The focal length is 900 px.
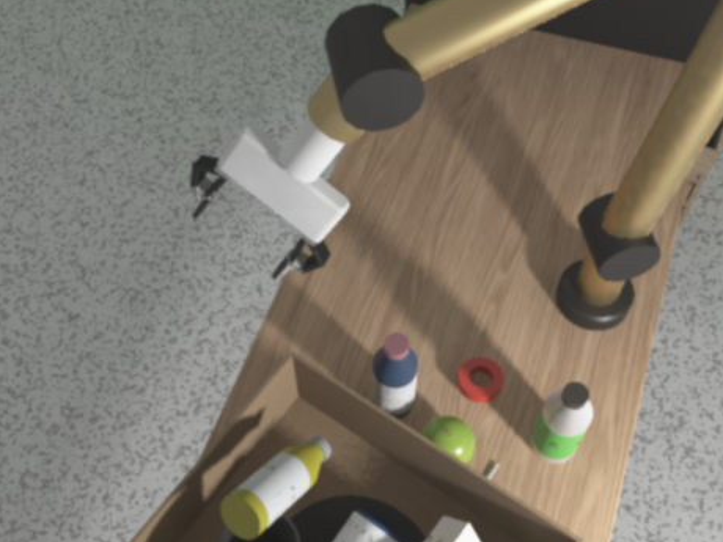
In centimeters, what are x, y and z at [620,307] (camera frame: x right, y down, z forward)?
(34.8, 4.9, 123.5)

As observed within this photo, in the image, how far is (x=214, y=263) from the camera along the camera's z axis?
2.394 meters

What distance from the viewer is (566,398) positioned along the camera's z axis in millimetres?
1037

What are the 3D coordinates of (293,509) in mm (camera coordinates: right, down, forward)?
(-85, 298, 1114)

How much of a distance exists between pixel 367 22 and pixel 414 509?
1.968ft

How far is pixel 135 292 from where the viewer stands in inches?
92.28

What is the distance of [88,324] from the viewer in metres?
2.293

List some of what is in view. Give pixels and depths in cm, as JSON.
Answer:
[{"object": "bottle", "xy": [274, 487], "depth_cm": 95.3}]

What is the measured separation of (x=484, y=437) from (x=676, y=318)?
1.293 meters

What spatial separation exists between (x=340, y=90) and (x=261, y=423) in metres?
0.489

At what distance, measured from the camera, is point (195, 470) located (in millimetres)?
1021

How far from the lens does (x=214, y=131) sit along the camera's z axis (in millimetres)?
2646

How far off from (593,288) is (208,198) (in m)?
0.538

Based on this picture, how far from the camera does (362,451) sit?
1156 millimetres

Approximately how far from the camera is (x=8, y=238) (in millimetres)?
2443
